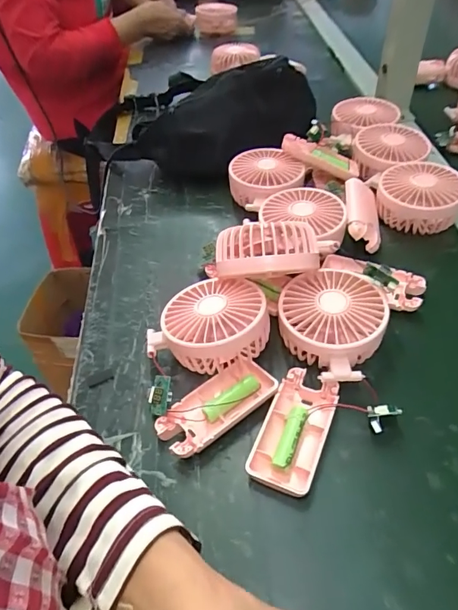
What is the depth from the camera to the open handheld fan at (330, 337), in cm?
35.4
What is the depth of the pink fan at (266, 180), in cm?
53.2
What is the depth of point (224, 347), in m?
0.334
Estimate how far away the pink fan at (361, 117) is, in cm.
59.8
